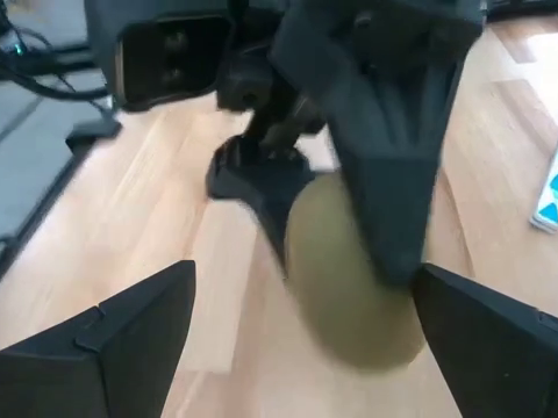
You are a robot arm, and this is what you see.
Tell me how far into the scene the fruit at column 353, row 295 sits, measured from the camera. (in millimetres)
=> 108 mm
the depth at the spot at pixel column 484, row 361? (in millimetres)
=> 75 mm
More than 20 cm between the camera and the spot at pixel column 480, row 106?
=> Yep
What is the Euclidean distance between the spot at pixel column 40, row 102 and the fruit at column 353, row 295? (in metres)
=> 0.547 m
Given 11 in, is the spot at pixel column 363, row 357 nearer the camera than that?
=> Yep
